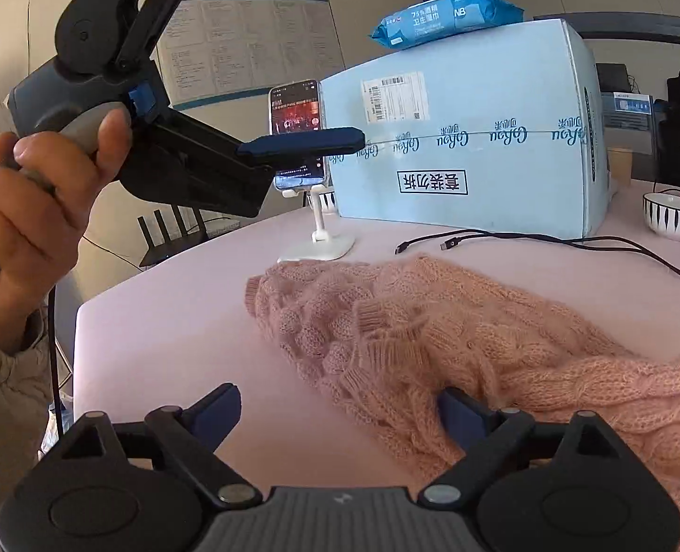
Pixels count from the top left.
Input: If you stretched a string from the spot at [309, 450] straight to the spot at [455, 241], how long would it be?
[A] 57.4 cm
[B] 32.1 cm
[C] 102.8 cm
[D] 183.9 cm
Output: [B]
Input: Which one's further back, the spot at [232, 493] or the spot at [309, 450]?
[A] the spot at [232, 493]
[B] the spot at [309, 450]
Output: [B]
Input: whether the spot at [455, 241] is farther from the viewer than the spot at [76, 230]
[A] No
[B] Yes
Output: [B]
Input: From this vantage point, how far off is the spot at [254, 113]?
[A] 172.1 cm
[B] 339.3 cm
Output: [A]
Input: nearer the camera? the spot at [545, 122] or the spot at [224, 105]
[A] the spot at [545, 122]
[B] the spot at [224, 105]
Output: [A]
